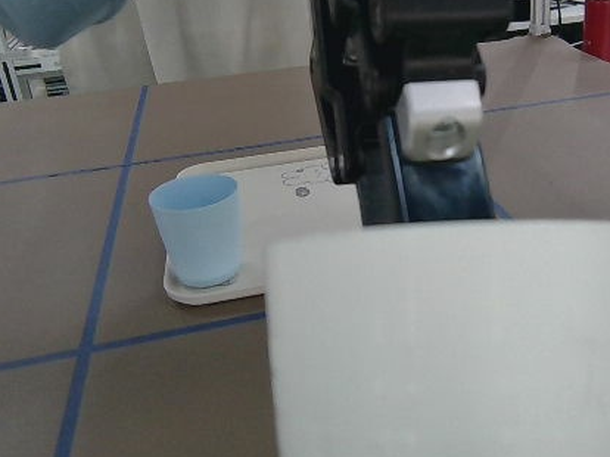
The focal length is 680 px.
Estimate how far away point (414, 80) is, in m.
0.171
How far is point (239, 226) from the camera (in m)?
0.616
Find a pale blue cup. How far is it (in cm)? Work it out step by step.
Position in the image: (198, 214)
Edges: (189, 176), (212, 287)
Apparent span = sqrt((212 - 189)**2 + (287 - 176)**2) = 113 px
True span ~ 10.4 cm
Distance from the camera = focal length * true span / apparent span = 680 * 10.4 / 113 = 62.6 cm
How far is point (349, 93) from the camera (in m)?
0.229
